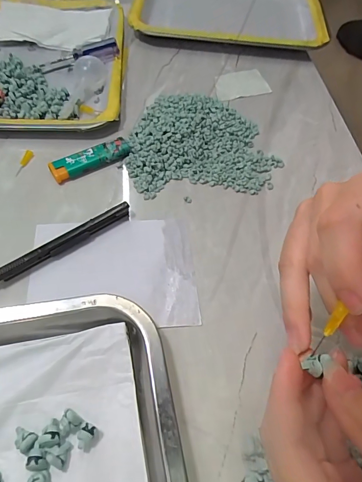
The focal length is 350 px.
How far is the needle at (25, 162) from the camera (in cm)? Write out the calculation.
Edges: (33, 151), (16, 175)
True size ≈ 2.8 cm
Apparent size = √((33 − 16)² + (175 − 151)²) = 29 px
Distance = focal length × true size / apparent size = 350 × 2.8 / 29 = 33.8 cm
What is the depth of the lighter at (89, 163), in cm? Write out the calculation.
Edges: (51, 174), (129, 145)
True size ≈ 8.2 cm
Apparent size = √((129 − 51)² + (174 − 145)²) = 83 px
Distance = focal length × true size / apparent size = 350 × 8.2 / 83 = 34.6 cm
